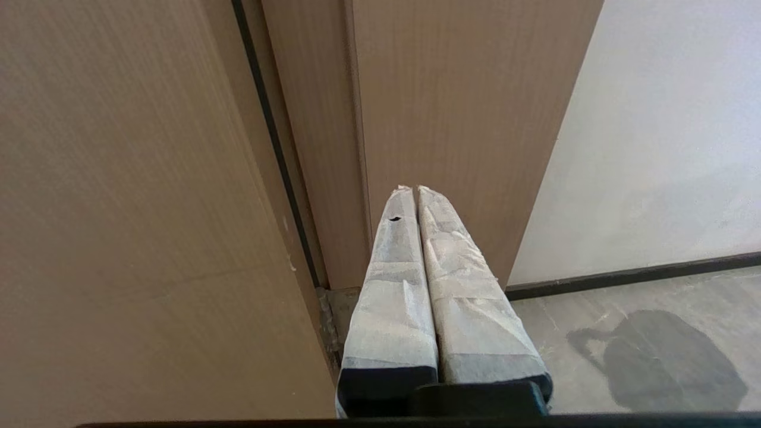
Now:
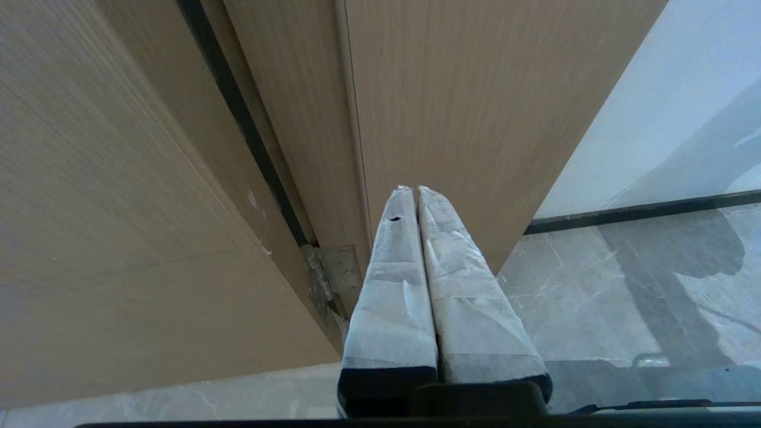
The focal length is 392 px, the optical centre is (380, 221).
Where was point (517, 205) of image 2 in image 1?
[496, 246]
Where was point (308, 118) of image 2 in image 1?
[328, 167]
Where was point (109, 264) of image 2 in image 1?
[169, 275]
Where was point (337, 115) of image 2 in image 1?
[350, 164]
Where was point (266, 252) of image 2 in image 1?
[292, 269]
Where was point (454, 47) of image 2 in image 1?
[430, 111]
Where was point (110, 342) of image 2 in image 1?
[140, 374]
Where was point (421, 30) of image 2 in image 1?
[407, 99]
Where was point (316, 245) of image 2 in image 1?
[327, 287]
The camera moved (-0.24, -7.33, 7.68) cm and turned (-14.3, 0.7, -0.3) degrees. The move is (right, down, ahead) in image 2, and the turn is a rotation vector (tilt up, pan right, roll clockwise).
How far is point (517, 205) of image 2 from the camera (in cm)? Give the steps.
In image 1: (496, 246)
Lens distortion: small
Corrected for the turn = (496, 246) rotated by (14.3, -0.7, 0.3) degrees = (493, 148)
Disparity in y = 148 - 205 = -57 px
Pixels from centre = 148 - 221 = -73 px
Depth = (focal length * move down - pixels from centre * move ahead) / disparity = (392 * (-7.33) - (-73) * 7.68) / (-57) = (-2873.36 - (-560.64)) / (-57) = -2312.72 / (-57) = 40.6 cm
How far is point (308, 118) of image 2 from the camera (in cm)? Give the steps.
In image 1: (328, 167)
Lens distortion: small
Corrected for the turn = (328, 167) rotated by (14.3, -0.7, 0.3) degrees = (320, 61)
Disparity in y = 61 - 118 = -57 px
Pixels from centre = 61 - 221 = -160 px
Depth = (focal length * move down - pixels from centre * move ahead) / disparity = (392 * (-7.33) - (-160) * 7.68) / (-57) = (-2873.36 - (-1228.8)) / (-57) = -1644.56 / (-57) = 28.9 cm
